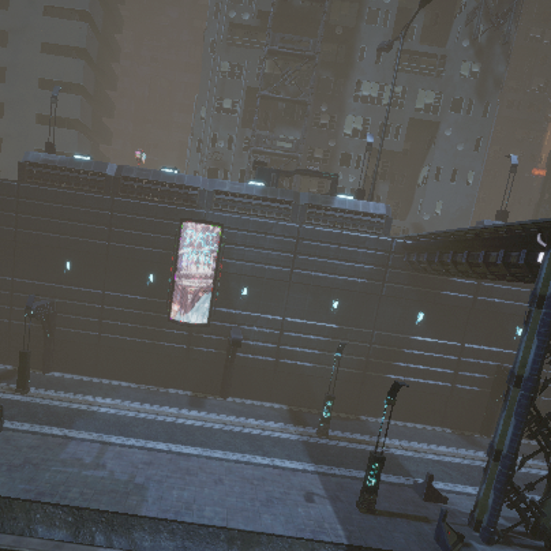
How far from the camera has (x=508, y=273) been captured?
19.8 meters

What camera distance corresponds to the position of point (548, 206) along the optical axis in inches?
2259

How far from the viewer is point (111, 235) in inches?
1074

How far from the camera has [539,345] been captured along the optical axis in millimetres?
16722

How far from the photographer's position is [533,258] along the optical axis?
59.4ft

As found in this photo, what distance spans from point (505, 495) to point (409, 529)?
366 centimetres

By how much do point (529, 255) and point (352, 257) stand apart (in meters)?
12.0

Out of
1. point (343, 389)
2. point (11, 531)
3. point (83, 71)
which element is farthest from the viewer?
point (83, 71)

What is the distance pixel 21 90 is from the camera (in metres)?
39.4

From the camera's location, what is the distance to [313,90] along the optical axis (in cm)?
4011

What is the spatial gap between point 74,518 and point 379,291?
73.6 ft

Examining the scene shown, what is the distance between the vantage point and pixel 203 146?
1763 inches

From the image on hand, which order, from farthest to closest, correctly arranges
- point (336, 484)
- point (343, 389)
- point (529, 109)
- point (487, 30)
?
point (529, 109) → point (487, 30) → point (343, 389) → point (336, 484)

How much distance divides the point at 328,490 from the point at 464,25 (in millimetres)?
42592

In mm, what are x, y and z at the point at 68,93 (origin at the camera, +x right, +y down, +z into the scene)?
(-19107, -16491, 40319)

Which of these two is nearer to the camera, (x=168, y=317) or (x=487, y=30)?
(x=168, y=317)

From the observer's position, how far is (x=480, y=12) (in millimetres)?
42211

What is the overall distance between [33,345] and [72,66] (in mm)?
26701

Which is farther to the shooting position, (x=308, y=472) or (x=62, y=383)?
(x=62, y=383)

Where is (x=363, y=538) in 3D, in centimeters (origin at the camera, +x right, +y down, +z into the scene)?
(319, 962, 1538)

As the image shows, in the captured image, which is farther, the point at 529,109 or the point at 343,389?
the point at 529,109

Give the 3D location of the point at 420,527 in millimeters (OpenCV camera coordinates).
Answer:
(5678, 9981, 17003)

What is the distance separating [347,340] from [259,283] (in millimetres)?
7011
